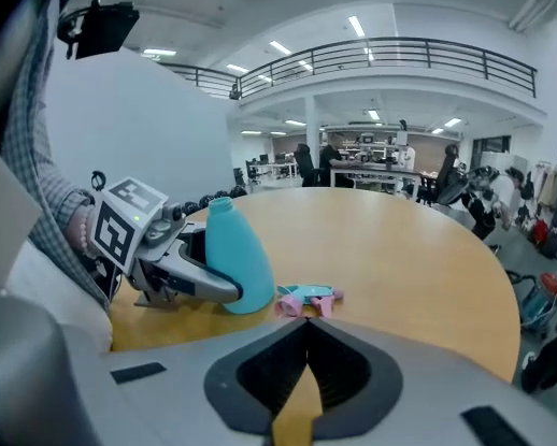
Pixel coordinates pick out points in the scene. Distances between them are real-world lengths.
point x=301, y=196 ↔ point x=260, y=163 distance - 4.70m
point x=347, y=166 or point x=411, y=300 nearer camera - Point x=411, y=300
depth reading for point x=301, y=196 - 0.75m
